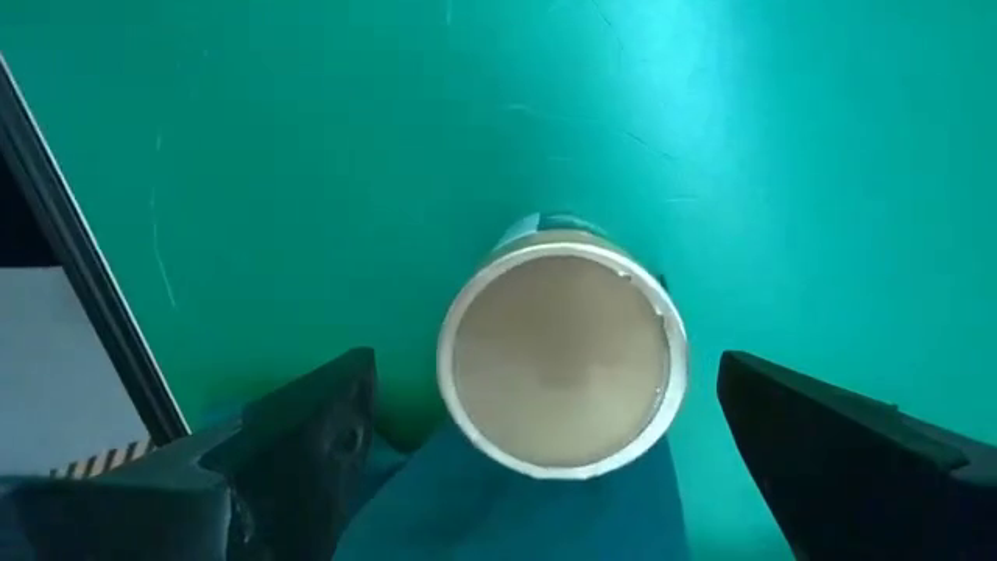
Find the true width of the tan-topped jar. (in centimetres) about 5.7 centimetres
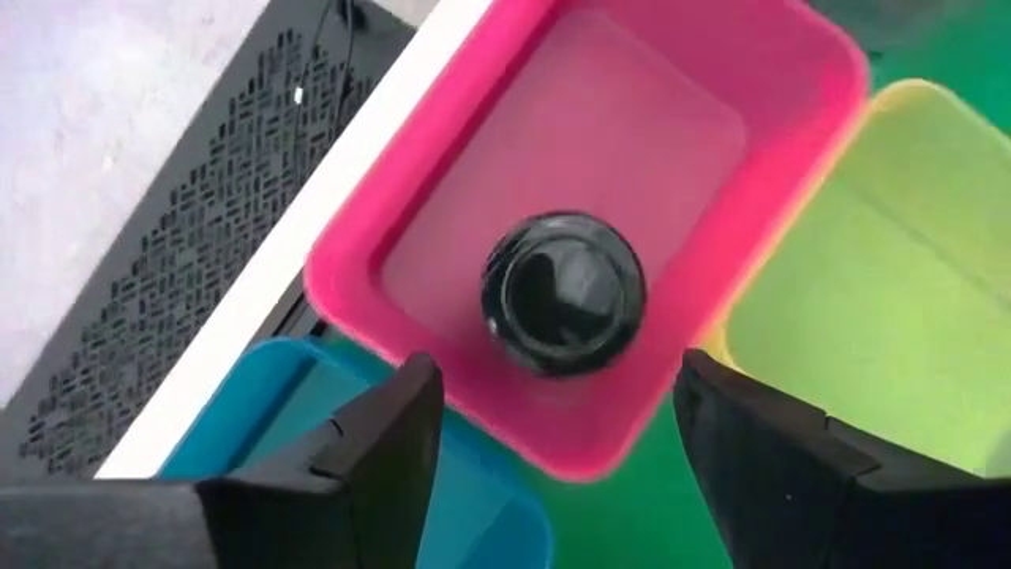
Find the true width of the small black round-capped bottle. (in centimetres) about 4.3 centimetres
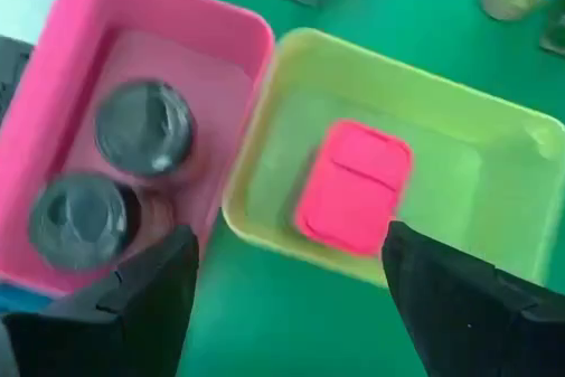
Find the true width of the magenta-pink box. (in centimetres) about 4.8 centimetres
